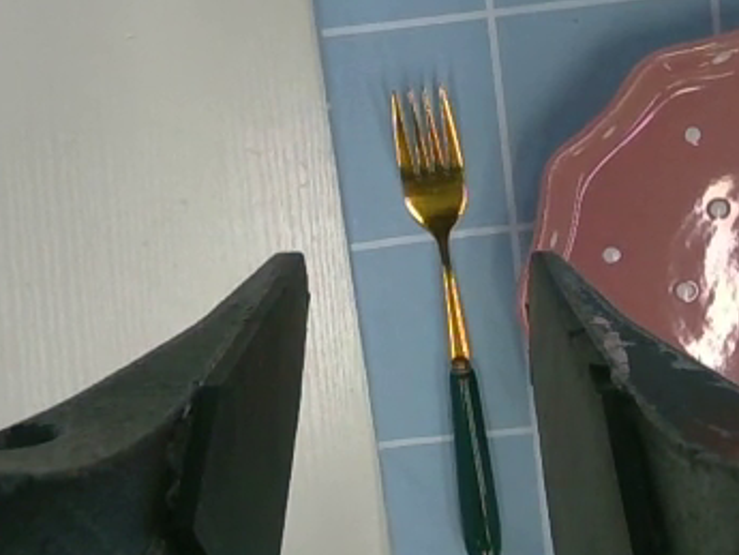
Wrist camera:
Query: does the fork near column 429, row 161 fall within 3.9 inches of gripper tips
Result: no
